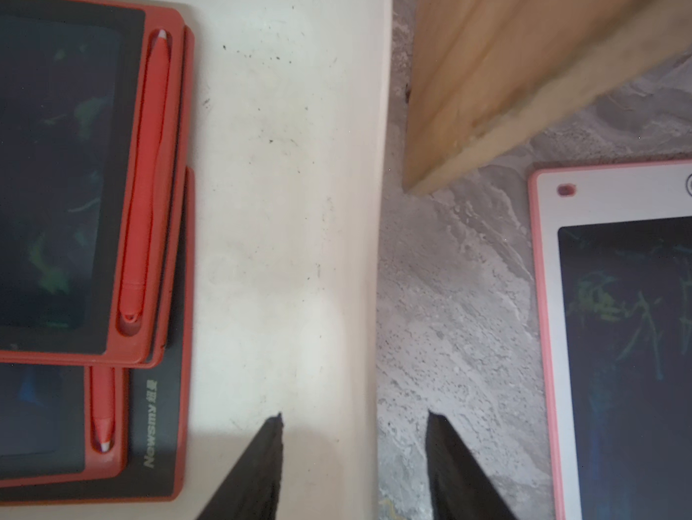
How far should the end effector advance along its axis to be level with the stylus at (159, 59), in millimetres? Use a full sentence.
The approach depth from the fingertips to the stylus at (159, 59) is about 99 millimeters.
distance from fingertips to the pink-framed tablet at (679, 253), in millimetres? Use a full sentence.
From the fingertips, the distance to the pink-framed tablet at (679, 253) comes to 202 millimeters.
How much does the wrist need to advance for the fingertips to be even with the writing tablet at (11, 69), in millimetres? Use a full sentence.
The forward distance from the fingertips along the gripper's axis to the writing tablet at (11, 69) is 92 millimeters.
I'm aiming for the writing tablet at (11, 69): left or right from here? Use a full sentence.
Relative to the gripper, the writing tablet at (11, 69) is on the left.
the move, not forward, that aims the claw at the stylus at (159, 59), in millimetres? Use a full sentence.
To center the stylus at (159, 59) on the tool axis, the gripper moves 85 millimeters left and 91 millimeters up.
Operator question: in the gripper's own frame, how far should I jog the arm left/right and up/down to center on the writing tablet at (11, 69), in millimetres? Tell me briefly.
Move the gripper 145 millimeters left and 88 millimeters up.
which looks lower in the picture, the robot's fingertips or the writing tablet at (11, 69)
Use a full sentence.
The robot's fingertips are lower in the picture.
